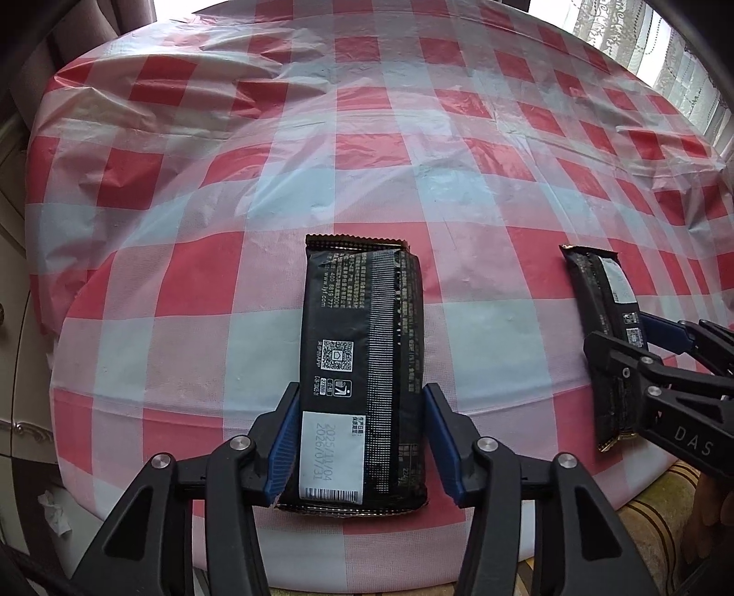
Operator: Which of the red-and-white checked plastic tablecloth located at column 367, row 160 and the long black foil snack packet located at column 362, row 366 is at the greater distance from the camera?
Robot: red-and-white checked plastic tablecloth
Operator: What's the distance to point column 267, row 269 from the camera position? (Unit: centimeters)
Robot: 15.0
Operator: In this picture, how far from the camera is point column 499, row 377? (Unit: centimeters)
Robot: 12.6
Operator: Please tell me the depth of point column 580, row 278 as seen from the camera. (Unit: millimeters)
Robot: 137
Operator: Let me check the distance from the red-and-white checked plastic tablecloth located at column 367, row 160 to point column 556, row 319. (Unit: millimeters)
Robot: 168
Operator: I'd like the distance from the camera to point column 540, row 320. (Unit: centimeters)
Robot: 13.7
